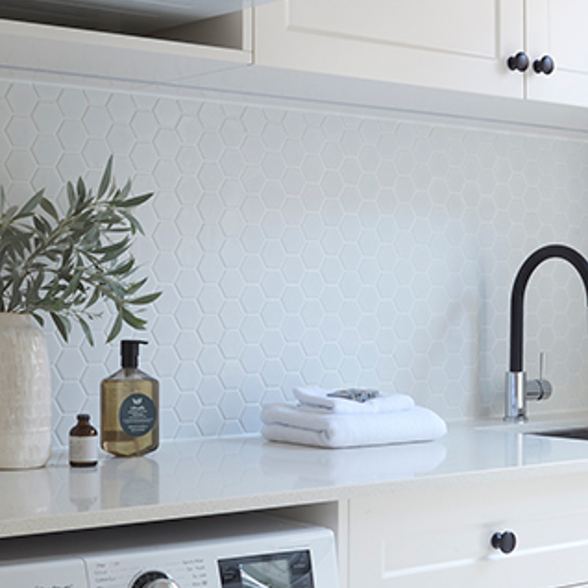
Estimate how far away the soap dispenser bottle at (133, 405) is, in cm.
208.4
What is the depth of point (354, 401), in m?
2.31
